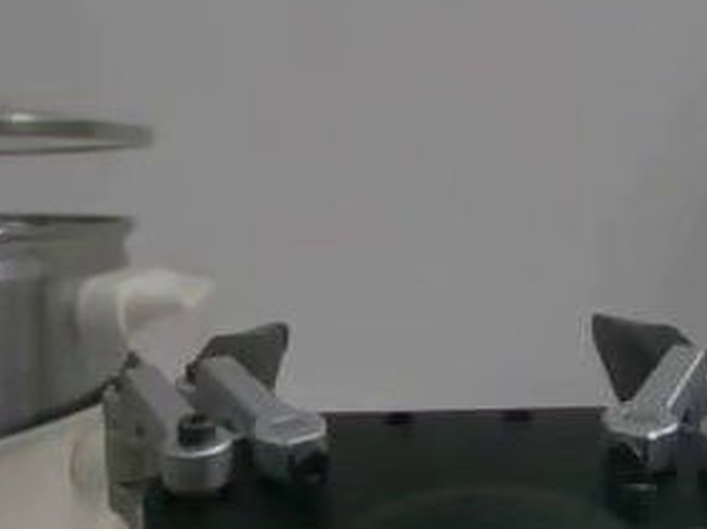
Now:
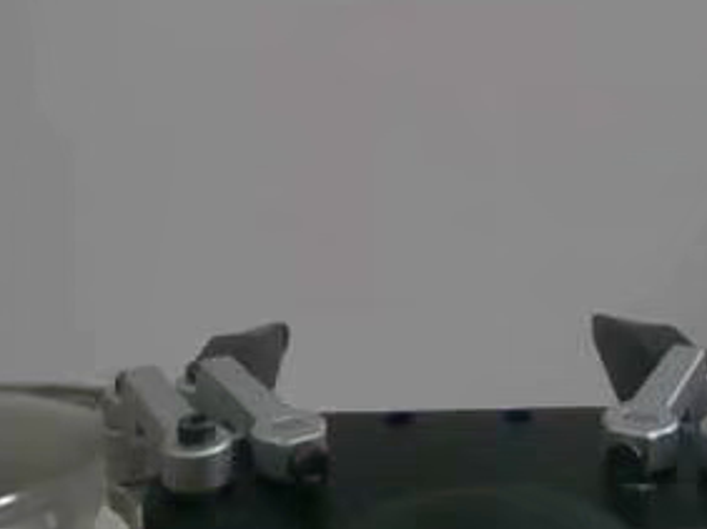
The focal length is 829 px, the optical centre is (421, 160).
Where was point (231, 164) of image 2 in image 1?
[220, 42]
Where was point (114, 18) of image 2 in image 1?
out of view
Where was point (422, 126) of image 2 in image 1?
[409, 14]
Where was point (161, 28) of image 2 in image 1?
out of view
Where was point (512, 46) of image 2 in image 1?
out of view
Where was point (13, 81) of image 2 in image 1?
out of view
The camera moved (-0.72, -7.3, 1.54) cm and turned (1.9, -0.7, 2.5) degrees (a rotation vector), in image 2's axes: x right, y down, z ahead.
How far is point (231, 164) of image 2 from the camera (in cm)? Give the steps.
Match in image 1: (220, 42)
Lens distortion: small
With the camera's turn undone = (220, 42) rotated by (-1.9, 0.7, -2.5) degrees = (227, 79)
Parallax in y = 79 − 164 = -85 px
Pixels from centre = 79 − 160 = -81 px
Depth = (focal length × move down − pixels from centre × move ahead) / parallax = (829 × (-7.3) − (-81) × 1.54) / (-85) = (-6051.7 − (-124.74)) / (-85) = -5926.96 / (-85) = 69.7 cm
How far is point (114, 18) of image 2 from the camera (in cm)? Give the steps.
Match in image 1: out of view, so can't triangulate
Depth by eye ≈ 70.2 cm
